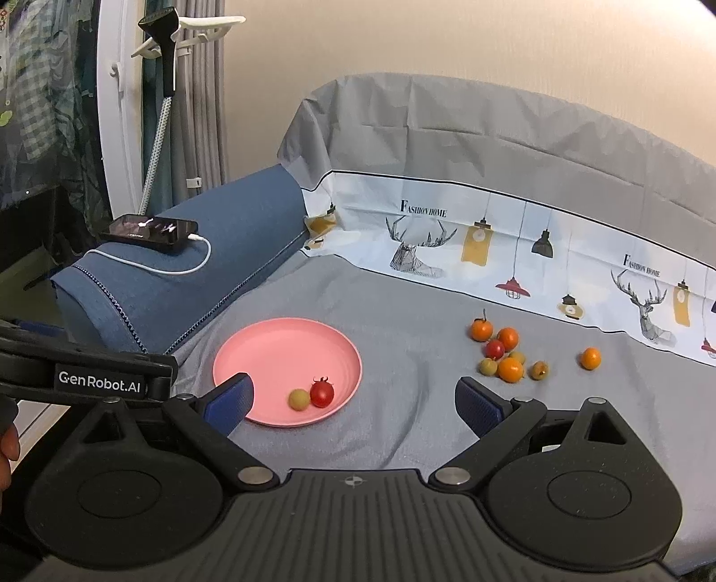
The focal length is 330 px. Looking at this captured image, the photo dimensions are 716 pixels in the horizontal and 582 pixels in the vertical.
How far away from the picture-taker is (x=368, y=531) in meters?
0.044

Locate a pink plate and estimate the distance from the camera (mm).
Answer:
(278,349), 481 mm

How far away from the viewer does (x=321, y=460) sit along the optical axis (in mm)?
344

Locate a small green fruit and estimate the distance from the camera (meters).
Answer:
[299, 399], 0.396 meters

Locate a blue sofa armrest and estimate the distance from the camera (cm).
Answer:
(188,278), 43.6 cm

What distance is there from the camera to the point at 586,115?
0.578 m

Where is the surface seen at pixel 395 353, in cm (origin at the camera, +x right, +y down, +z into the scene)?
(6.0, 8.0, 50.7)

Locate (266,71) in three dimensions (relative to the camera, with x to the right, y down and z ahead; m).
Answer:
(-0.300, -0.767, 0.903)

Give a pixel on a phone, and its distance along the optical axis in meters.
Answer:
[150,231], 0.427 meters

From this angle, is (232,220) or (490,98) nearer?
(232,220)

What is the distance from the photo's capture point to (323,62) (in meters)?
0.830

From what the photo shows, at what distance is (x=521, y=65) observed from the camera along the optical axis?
2.080ft

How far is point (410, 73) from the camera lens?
688mm

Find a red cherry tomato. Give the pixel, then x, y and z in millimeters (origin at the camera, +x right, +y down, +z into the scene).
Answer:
(322,393), at (-41, 114, 401)

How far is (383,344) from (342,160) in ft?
1.604

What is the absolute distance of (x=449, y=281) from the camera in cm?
68.9

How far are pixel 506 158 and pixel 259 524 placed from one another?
2.643 ft

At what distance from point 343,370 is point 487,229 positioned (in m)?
0.508

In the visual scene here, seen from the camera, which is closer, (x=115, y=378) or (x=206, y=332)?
(x=115, y=378)

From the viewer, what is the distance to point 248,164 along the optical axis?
3.655 feet

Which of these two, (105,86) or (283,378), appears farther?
(105,86)

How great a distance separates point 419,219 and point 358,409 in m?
0.512
